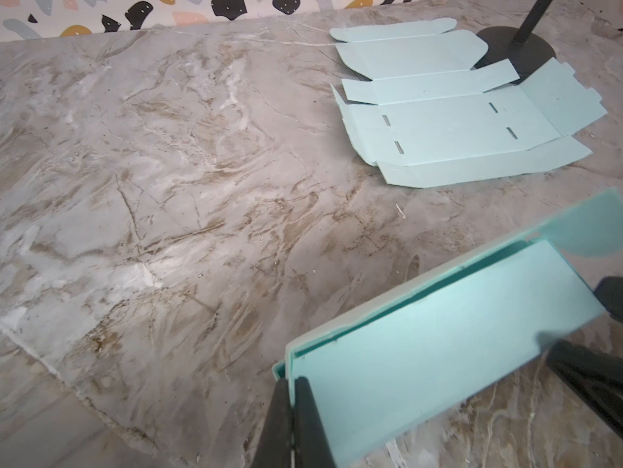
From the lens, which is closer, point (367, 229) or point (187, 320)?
point (187, 320)

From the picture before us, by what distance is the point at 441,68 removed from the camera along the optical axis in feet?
1.293

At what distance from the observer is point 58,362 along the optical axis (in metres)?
0.186

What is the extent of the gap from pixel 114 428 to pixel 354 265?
219 mm

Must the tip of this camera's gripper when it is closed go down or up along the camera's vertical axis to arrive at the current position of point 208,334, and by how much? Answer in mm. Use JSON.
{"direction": "down", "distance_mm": 22}

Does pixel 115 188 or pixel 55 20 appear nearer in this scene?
pixel 115 188

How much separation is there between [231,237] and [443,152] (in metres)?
0.258

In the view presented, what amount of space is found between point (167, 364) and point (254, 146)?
0.746 feet

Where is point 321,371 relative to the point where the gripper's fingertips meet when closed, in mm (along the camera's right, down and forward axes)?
(12, -3, 14)

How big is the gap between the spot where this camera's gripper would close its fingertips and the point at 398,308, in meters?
0.060

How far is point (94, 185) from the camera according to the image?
10.49 inches

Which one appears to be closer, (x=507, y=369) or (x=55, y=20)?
(x=507, y=369)

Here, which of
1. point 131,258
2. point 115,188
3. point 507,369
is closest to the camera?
point 507,369

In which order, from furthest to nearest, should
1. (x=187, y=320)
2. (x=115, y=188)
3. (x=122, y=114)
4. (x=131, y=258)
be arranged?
(x=122, y=114) > (x=115, y=188) > (x=131, y=258) > (x=187, y=320)

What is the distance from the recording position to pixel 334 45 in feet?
1.391

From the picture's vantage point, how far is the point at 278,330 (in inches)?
8.38

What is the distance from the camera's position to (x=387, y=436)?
3.93 inches

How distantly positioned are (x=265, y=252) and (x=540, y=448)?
0.244 m

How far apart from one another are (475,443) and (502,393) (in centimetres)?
4.2

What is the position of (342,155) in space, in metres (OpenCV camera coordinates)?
(0.034, -0.084, 0.311)

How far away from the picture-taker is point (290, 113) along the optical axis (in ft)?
1.118

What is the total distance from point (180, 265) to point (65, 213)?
0.137 metres

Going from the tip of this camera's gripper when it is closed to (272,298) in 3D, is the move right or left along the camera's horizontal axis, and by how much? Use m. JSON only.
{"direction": "left", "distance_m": 0.027}

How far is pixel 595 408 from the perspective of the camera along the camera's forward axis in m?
0.111

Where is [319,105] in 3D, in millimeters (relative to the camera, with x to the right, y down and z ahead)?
(8, -155, 352)

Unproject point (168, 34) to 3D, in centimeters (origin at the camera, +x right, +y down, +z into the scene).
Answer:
(-22.8, -29.5, 41.4)

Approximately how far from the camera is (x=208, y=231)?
0.824 feet
